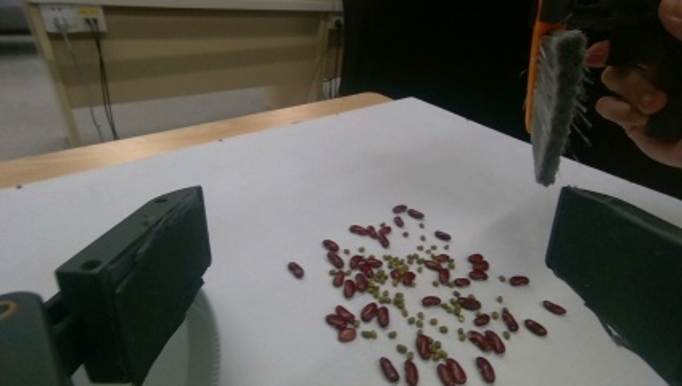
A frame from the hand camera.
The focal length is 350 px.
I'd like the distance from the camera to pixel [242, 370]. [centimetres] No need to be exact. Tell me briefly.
The scene depth at pixel [242, 370] is 20 centimetres.
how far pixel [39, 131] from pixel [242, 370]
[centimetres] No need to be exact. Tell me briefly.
The distance separating pixel [39, 131] and pixel [242, 370] is roughly 211 centimetres.
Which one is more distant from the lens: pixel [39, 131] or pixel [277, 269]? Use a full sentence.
Measured from the camera, the farther of pixel [39, 131] and pixel [277, 269] is pixel [39, 131].
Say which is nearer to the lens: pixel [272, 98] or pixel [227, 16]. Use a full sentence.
Between pixel [227, 16] and pixel [272, 98], the nearer to the camera turns out to be pixel [227, 16].
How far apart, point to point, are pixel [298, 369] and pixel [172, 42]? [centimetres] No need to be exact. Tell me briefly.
The distance separating pixel [298, 369] and pixel [172, 42] is roughly 148 centimetres.
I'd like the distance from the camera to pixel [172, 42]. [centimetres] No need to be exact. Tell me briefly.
Measured from the camera, pixel [172, 42] is 135 centimetres away.
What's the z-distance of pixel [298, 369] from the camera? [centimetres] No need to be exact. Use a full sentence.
From where the picture was taken, pixel [298, 369] is about 21 centimetres away.
